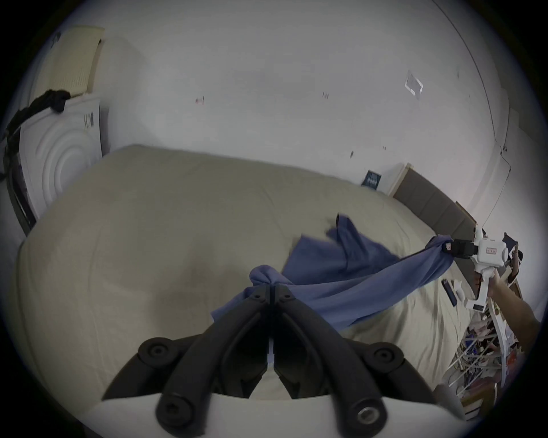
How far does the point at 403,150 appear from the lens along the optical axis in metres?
0.99

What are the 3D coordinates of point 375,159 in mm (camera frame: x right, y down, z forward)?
(762, -454, 1020)

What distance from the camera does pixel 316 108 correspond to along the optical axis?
74.9 centimetres

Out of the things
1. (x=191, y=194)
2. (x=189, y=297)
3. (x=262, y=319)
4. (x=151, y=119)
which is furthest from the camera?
(x=151, y=119)

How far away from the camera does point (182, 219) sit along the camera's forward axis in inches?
13.21

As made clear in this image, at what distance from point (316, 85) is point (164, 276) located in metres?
1.02

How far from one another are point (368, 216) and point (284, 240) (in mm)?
485

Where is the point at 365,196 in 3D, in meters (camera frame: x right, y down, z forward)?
(0.543, -0.139, 0.868)

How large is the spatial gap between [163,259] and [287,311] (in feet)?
0.89

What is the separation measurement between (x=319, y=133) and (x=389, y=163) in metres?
0.71

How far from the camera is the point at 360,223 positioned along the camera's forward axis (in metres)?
0.57

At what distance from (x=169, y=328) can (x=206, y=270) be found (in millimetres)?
122

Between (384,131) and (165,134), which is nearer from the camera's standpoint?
(165,134)

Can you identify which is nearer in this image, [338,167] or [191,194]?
[191,194]

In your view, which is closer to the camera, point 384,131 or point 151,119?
point 151,119

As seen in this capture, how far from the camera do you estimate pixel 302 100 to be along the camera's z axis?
0.71m

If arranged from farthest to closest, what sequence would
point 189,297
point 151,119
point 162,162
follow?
point 151,119
point 162,162
point 189,297

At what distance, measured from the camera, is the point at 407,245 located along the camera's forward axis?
1.832ft

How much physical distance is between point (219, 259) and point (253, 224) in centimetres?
13.4

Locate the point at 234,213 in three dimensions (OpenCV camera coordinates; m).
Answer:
(-0.103, -0.016, 0.410)

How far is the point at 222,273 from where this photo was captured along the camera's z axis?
269mm

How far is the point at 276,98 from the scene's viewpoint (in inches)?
27.15

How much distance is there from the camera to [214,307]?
21.7 centimetres
